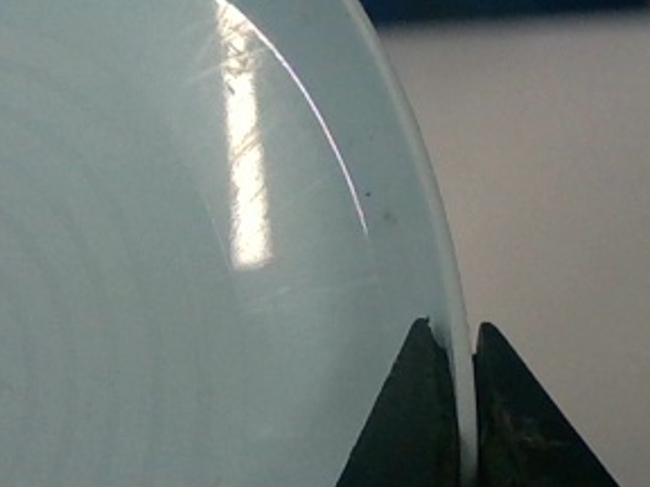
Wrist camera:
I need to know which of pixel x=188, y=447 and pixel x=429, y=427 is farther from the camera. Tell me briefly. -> Probably pixel x=188, y=447.
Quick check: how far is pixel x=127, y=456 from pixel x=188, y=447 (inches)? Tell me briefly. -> Approximately 0.4 inches.
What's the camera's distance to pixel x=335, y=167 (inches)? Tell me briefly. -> Looks like 4.2 inches.
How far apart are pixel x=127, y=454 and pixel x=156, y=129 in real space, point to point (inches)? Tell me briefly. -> It's about 1.7 inches.
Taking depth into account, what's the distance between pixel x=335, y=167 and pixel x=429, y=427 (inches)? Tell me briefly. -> Somewhere around 1.5 inches.
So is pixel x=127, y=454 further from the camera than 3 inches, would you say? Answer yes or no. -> Yes
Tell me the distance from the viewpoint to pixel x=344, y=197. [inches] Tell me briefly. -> Pixel x=344, y=197 sits about 4.2 inches away.
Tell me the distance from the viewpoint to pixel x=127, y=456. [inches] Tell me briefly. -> Pixel x=127, y=456 sits about 4.8 inches away.
